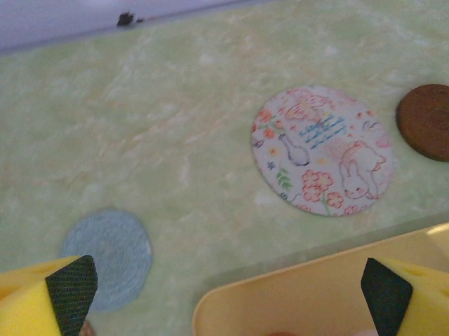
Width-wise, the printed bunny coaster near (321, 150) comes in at 183 mm.
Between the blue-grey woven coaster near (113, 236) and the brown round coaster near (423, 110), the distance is 420 mm.
